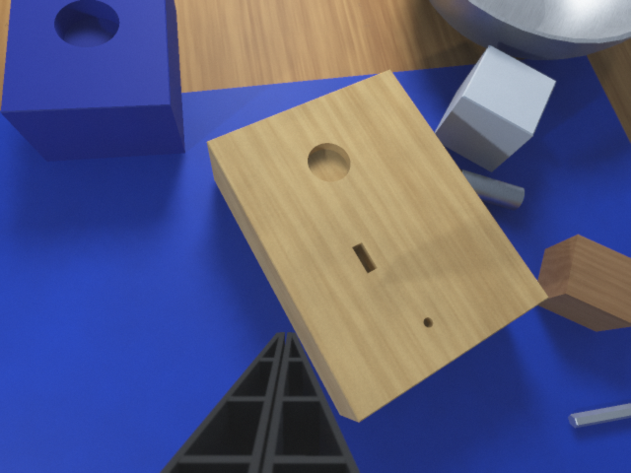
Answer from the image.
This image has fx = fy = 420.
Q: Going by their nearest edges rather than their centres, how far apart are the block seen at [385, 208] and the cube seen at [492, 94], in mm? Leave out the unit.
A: 26
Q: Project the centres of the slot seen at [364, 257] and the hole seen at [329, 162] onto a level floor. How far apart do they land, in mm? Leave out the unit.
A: 50
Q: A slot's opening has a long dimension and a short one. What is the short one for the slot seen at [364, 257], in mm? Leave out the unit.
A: 5
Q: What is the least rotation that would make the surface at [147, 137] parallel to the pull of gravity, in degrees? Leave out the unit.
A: 0
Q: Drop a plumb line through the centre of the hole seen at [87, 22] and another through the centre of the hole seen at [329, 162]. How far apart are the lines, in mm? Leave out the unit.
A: 137
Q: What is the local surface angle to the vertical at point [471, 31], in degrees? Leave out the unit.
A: 34
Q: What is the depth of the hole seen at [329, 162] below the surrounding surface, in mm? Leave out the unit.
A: 6
